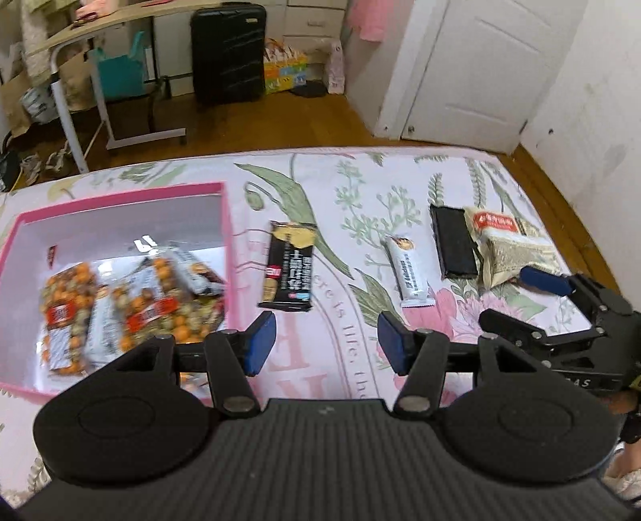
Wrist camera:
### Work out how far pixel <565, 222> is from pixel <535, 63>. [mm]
Roughly 858 millimetres.

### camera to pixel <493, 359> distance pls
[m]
Roughly 0.075 metres.

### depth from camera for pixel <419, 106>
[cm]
Roughly 122.6 centimetres.

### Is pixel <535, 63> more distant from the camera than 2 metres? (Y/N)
N.

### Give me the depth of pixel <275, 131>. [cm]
Roughly 126.3 centimetres.

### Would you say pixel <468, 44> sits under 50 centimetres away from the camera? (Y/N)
N.

